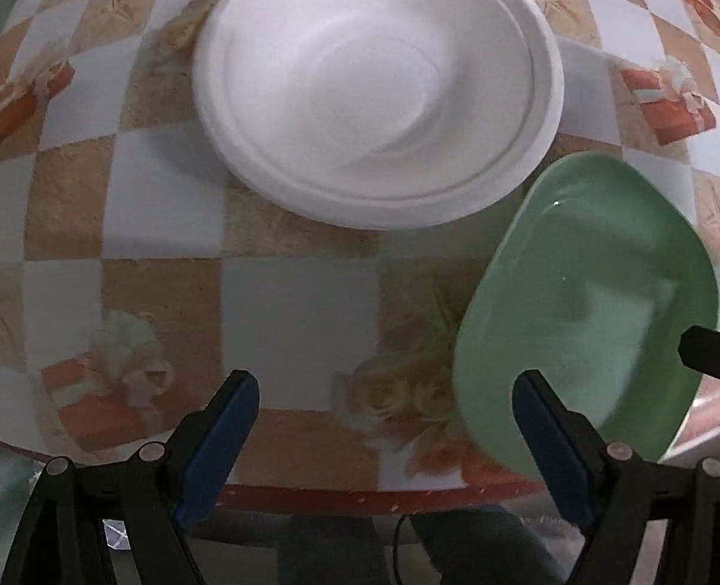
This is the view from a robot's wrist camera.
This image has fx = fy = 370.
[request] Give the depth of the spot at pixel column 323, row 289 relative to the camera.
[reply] 0.164 metres.
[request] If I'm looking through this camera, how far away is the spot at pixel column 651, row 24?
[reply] 0.159 metres.
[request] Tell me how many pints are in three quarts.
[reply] Six pints
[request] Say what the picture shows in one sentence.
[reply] The picture shows an empty white bowl and an empty green dish on a patterned tabletop, with a gripper's dark fingers in the foreground.
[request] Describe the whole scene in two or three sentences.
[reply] A white bowl and a green oval dish sit on a table covered with a checkered cloth printed with flowers and gift boxes. Dark gripper fingers with blue inner pads reach in from the bottom of the view. Below the table's edge, part of what looks like a person's legs can be seen.
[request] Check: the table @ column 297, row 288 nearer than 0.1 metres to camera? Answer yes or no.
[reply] No.
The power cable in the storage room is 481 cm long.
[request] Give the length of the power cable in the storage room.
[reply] 481 cm
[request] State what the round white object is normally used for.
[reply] Holding food
